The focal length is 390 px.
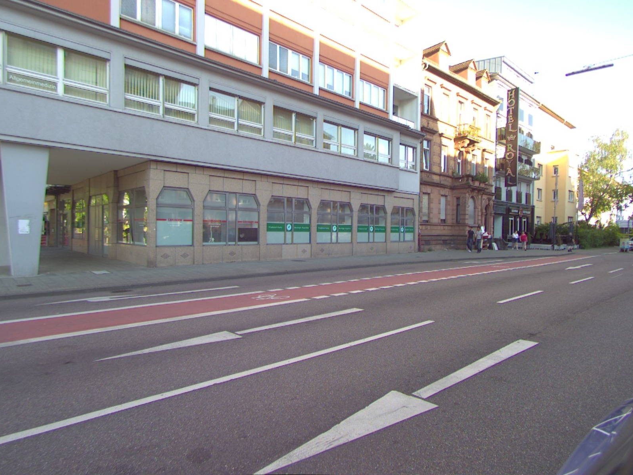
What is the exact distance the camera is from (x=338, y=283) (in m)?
12.1

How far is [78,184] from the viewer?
2187 centimetres

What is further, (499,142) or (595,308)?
(499,142)

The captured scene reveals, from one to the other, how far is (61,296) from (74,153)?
6.43 meters

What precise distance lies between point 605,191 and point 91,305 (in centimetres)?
5666

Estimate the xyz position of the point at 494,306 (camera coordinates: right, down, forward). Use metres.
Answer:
(3.68, 1.37, 8.45)

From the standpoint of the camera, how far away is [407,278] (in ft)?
44.1

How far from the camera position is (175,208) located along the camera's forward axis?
1542 centimetres

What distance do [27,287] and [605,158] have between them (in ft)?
192

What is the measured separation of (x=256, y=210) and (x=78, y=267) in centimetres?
772

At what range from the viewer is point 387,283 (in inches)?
473

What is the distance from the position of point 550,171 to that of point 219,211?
4486 centimetres

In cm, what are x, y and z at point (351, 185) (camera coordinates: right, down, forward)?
(200, -288, 2286)

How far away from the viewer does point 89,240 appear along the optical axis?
20.2 metres

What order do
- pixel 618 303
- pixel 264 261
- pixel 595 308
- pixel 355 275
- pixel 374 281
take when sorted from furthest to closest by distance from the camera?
1. pixel 264 261
2. pixel 355 275
3. pixel 374 281
4. pixel 618 303
5. pixel 595 308

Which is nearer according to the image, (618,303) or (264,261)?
(618,303)

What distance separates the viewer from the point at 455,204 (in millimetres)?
31886

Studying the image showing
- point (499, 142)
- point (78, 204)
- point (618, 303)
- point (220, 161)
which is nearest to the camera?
point (618, 303)

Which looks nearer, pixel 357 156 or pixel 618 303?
pixel 618 303

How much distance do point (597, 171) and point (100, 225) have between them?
174ft

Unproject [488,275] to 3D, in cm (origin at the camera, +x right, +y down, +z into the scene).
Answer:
(614, 132, 1456)

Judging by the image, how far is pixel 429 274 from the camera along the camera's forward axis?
1490 cm

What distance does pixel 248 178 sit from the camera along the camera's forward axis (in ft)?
58.5
